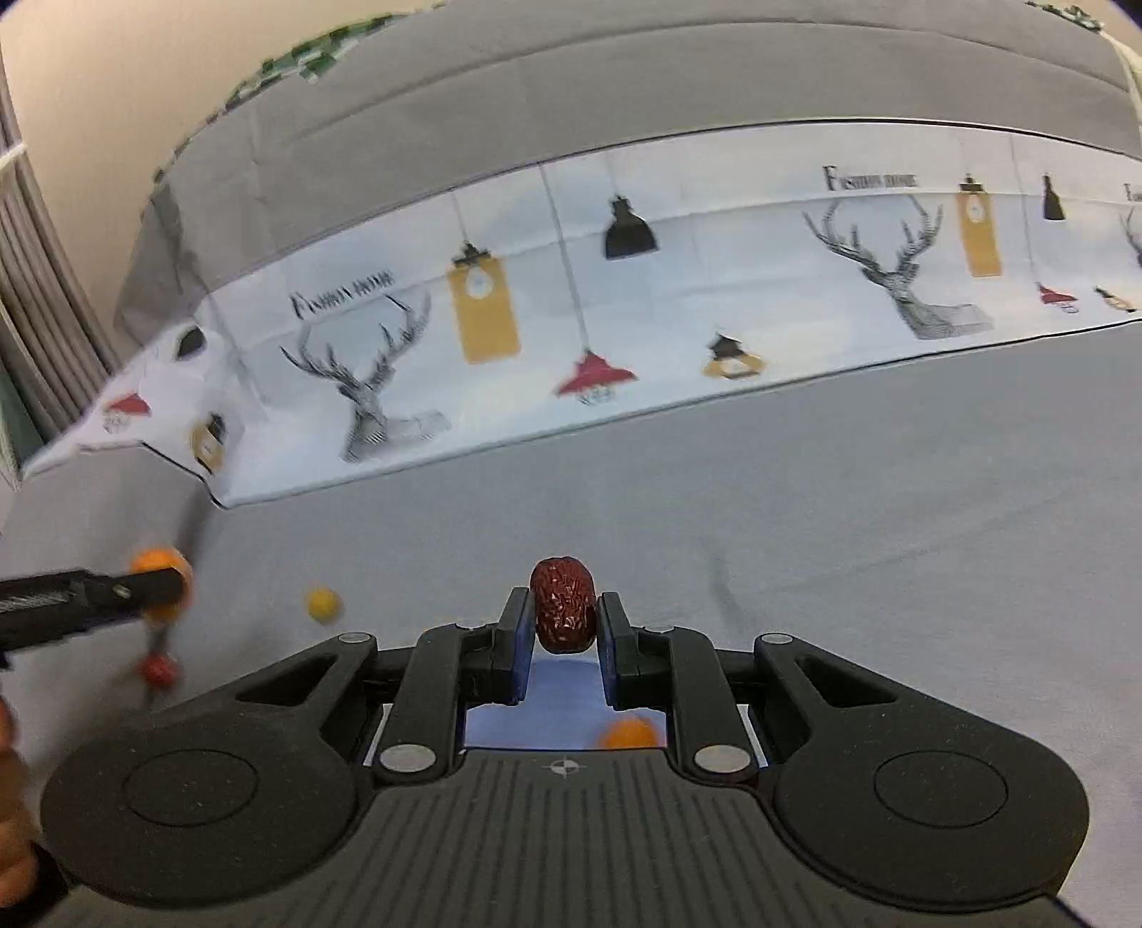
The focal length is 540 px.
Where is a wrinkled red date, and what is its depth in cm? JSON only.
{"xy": [562, 614], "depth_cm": 13.2}
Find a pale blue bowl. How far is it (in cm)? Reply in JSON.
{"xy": [564, 704], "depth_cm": 27.9}
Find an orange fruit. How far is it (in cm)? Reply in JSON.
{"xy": [629, 734], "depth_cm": 23.7}
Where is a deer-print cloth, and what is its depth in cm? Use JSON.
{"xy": [643, 300], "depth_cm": 53.8}
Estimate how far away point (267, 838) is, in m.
0.038
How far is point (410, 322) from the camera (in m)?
0.570
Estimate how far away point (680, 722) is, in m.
0.067
